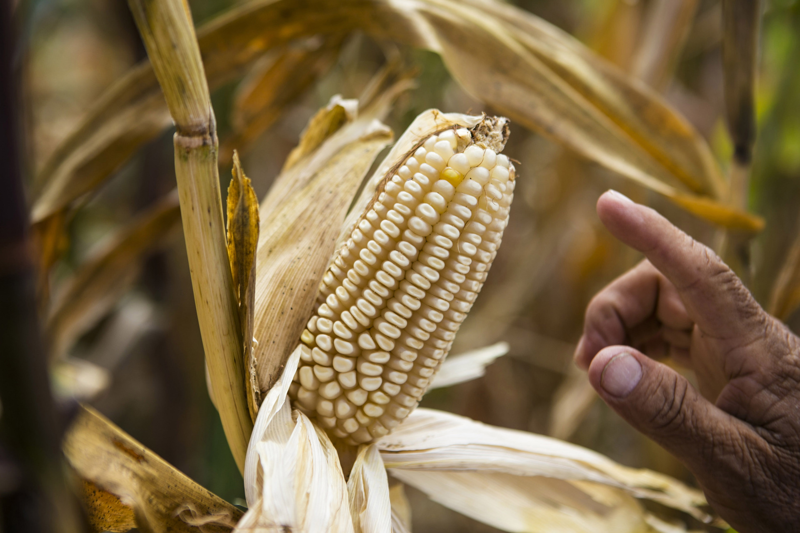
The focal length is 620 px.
the yellow dried leaf at x=244, y=268 size along longest axis: 92 millimeters
required jaw opening for the corn husk at x=517, y=461: 44 millimeters
the corn husk at x=517, y=461 observed depth: 268 millimeters
